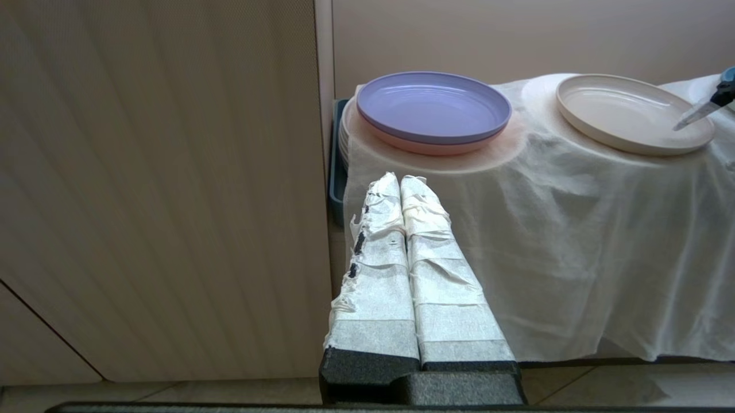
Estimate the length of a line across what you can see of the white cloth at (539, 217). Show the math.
Actual size ≈ 41.9 cm
Endpoints: (539, 78), (539, 360)
Size in the image = 360 - 78 = 282 px
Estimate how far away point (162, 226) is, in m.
0.39
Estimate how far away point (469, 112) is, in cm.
49.5
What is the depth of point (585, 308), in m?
0.47
